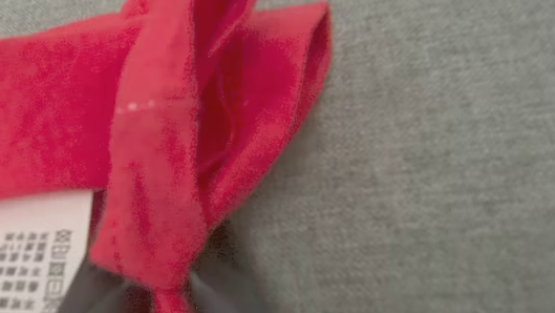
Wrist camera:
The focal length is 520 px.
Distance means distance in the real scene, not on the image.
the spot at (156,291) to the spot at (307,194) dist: 3.3 centimetres
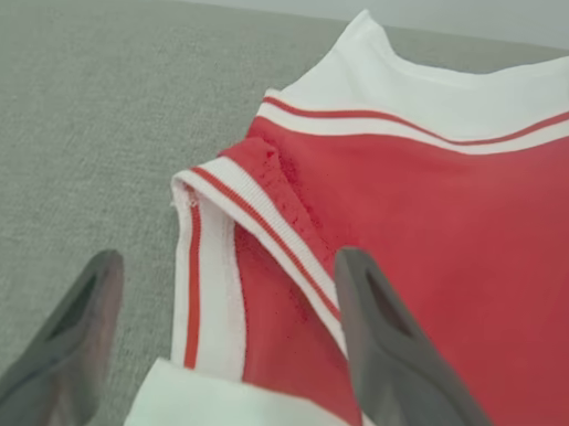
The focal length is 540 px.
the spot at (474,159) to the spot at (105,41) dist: 22.1 centimetres
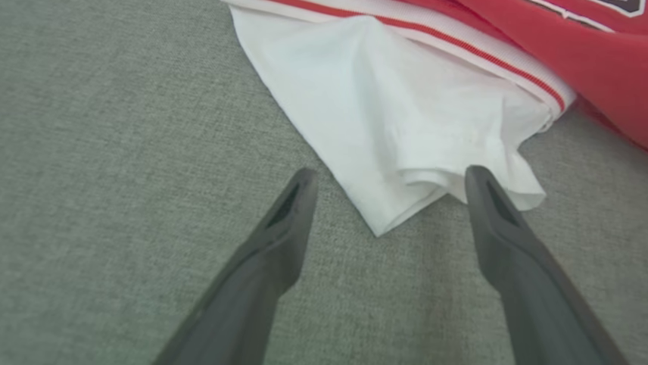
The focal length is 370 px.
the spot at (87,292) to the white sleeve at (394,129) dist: 10.4 centimetres
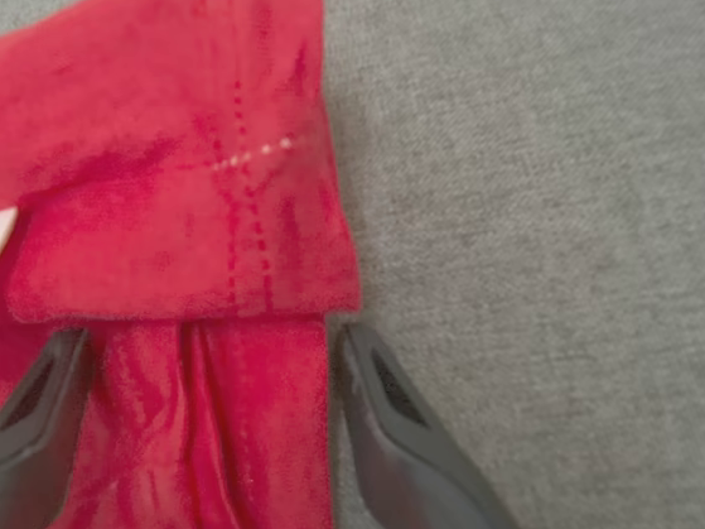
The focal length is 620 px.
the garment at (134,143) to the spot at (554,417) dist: 7.7 centimetres
